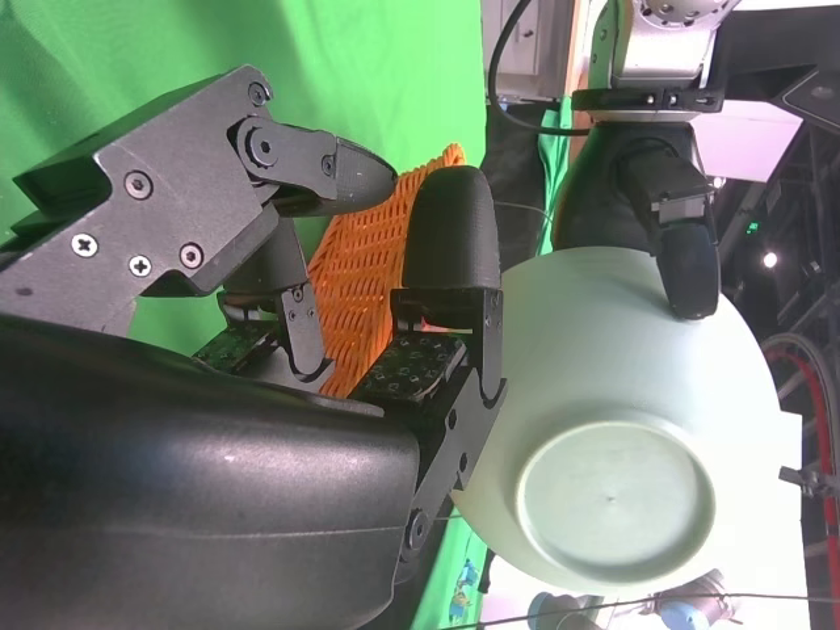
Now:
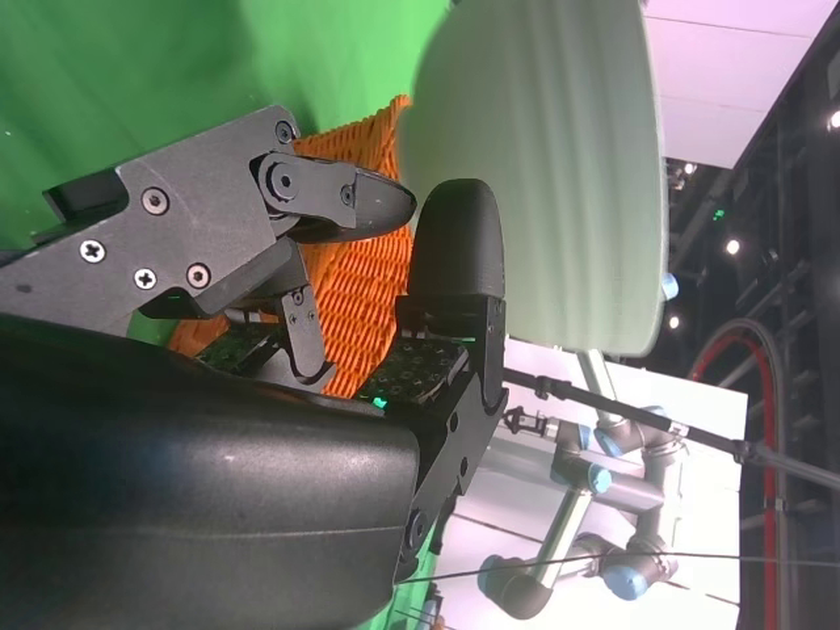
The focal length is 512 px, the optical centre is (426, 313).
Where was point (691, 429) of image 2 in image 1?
hidden
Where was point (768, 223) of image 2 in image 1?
[806, 234]
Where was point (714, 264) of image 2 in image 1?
[751, 278]
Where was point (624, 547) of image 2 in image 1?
[681, 585]
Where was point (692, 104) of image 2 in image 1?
[720, 120]
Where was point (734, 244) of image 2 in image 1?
[771, 257]
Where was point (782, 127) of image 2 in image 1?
[814, 136]
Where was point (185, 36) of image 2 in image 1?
hidden
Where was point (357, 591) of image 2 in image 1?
on the gripper
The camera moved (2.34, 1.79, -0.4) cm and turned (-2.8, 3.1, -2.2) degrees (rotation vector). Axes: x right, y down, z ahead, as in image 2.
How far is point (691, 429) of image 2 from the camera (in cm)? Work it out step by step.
Match in image 1: hidden, so can't triangulate
Depth ≈ 87.4 cm
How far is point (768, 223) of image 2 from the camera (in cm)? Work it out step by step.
Match in image 1: (806, 234)
Lens distortion: small
With the camera's turn undone = (806, 234) rotated by (2.8, -3.1, 2.2) degrees = (771, 225)
Disparity in x = 771 - 768 = 3 px, too small to triangulate
Depth ≈ 438.7 cm
